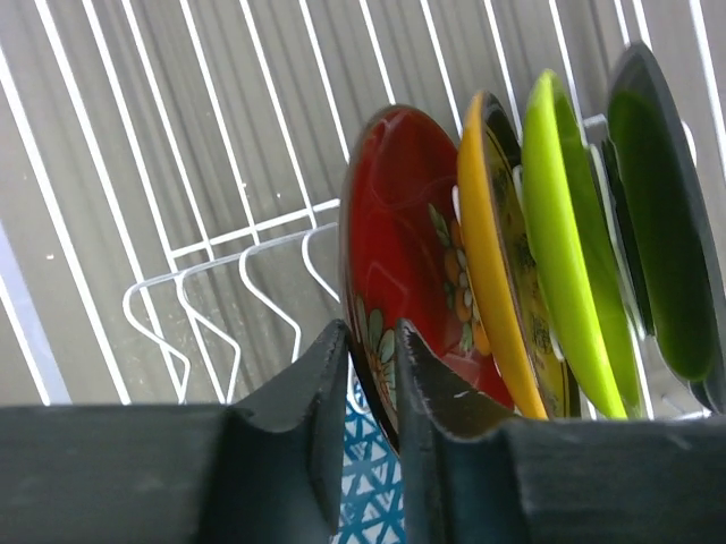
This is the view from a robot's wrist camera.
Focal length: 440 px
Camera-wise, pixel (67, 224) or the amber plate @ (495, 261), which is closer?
the amber plate @ (495, 261)
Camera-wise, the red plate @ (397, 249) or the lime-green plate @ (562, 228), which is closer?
the lime-green plate
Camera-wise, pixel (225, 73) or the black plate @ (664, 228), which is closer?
the black plate @ (664, 228)
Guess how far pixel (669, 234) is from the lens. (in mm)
132 millimeters
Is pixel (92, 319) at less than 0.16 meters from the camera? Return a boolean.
false
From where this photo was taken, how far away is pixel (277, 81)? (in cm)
25.0 centimeters
